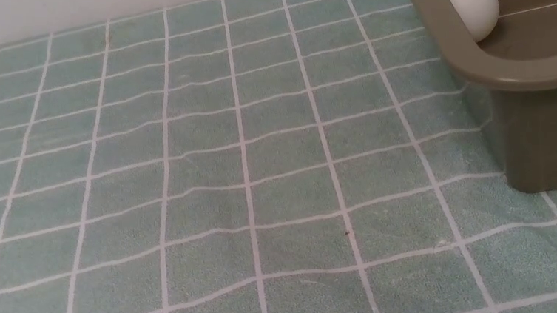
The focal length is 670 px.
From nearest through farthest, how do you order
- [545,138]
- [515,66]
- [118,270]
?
[515,66] → [545,138] → [118,270]

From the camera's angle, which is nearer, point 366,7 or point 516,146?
point 516,146

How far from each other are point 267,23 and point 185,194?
19.2 cm

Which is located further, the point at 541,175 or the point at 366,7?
the point at 366,7

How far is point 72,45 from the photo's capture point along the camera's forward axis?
54.2 centimetres

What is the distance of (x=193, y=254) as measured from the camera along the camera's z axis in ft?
1.103

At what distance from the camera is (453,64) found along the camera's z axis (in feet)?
0.878

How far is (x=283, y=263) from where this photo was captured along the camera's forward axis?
1.050 ft

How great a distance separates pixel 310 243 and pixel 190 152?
113 mm

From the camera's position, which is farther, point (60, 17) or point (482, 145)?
point (60, 17)

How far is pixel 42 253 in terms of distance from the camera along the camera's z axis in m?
0.358

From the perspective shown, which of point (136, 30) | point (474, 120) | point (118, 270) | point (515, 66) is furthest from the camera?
point (136, 30)

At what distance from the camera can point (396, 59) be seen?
44.5cm

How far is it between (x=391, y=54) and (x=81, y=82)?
0.729ft

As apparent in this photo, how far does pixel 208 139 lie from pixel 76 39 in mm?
198

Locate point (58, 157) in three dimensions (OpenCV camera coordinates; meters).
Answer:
(-0.137, 0.001, 0.424)

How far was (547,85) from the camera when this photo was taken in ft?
0.825

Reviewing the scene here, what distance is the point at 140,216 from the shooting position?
366 millimetres

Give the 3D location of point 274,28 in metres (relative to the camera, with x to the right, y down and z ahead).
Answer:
(-0.003, -0.095, 0.507)

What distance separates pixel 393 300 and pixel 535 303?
0.059 metres

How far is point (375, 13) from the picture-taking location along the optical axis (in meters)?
0.498

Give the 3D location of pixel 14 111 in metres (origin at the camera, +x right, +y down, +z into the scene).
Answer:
(-0.184, -0.031, 0.478)

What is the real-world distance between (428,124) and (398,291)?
12.4 cm
